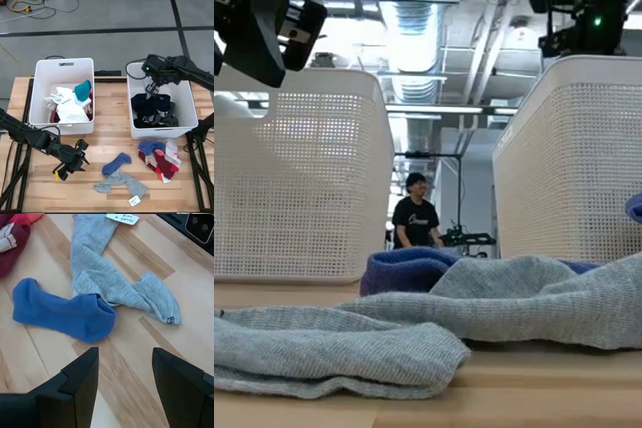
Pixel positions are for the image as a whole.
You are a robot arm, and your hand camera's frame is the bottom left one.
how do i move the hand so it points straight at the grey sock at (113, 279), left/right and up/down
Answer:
0.5 cm left / 2.1 cm up
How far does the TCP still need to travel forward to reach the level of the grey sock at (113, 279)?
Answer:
about 17.0 cm
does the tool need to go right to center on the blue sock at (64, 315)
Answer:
no
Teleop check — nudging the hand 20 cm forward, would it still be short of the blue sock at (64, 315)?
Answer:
no
